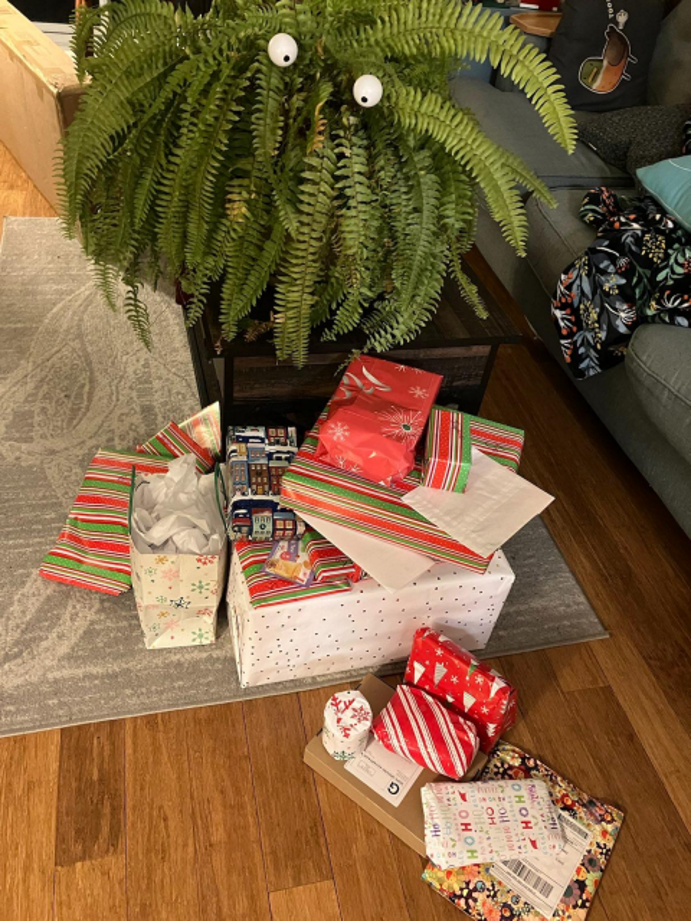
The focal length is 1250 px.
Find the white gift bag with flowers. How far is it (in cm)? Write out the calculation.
Position in the image: (177, 553)
Opposite edges: (177, 645), (179, 458)
Apparent size = √((179 − 177)² + (645 − 458)²) = 187 px
Actual size ≈ 31.5 cm
Depth = focal length × actual size / apparent size = 1250 × 31.5 / 187 = 210.6 cm
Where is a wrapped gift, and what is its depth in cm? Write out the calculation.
Position in the image: (351, 618)
Opposite edges: (231, 626), (504, 600)
Apparent size = √((504 − 231)² + (626 − 600)²) = 274 px
Actual size ≈ 46.1 cm
Depth = focal length × actual size / apparent size = 1250 × 46.1 / 274 = 210.3 cm
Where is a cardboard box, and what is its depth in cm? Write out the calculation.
Position in the image: (369, 797)
Opposite edges: (324, 692), (425, 855)
Apparent size = √((425 − 324)² + (855 − 692)²) = 192 px
Actual size ≈ 30.8 cm
Depth = focal length × actual size / apparent size = 1250 × 30.8 / 192 = 200.5 cm
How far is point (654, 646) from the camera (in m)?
2.33
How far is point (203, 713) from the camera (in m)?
2.10
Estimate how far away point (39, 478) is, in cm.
244.9
